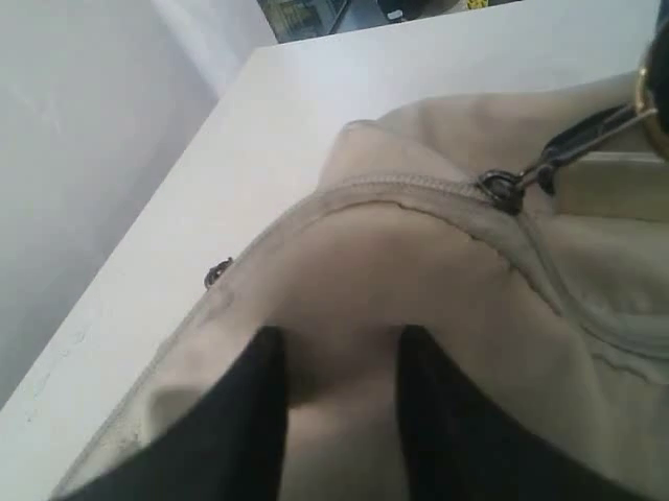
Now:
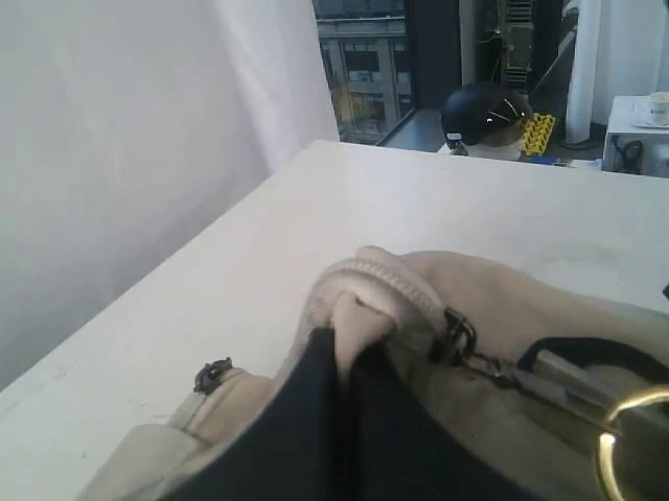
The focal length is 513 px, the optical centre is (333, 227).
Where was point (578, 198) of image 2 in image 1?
[532, 28]
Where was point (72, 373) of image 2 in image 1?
[90, 334]
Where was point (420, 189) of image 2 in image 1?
[374, 66]
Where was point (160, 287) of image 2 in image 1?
[147, 234]
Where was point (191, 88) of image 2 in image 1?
[108, 23]
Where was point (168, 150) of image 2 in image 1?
[107, 97]
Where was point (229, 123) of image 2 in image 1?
[160, 53]
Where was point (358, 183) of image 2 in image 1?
[310, 78]
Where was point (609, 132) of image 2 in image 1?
out of view
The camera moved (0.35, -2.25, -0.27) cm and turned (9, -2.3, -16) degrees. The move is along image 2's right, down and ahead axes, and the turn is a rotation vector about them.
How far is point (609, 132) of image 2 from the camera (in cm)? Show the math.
In image 1: out of view, so can't triangulate
Depth by eye ≈ 160.5 cm
